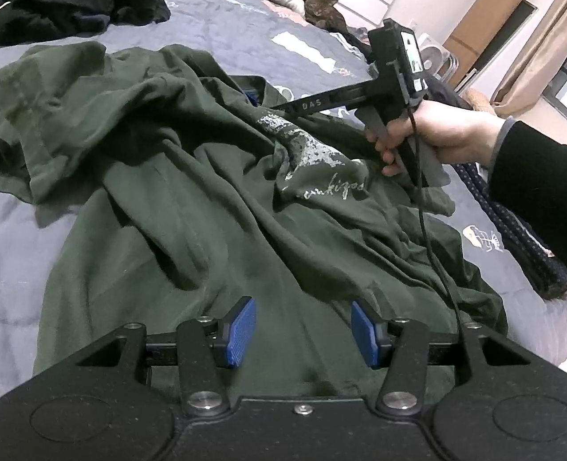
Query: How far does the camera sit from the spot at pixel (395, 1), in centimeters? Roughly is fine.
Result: about 161 centimeters
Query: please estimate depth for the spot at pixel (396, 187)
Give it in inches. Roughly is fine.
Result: about 14 inches
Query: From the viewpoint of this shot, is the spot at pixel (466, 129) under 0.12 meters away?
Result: nope
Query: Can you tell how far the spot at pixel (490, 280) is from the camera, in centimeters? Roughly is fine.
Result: about 43 centimeters
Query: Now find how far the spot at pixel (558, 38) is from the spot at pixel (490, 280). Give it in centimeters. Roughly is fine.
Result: about 169 centimeters
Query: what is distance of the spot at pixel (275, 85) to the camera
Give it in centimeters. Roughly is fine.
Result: about 52 centimeters
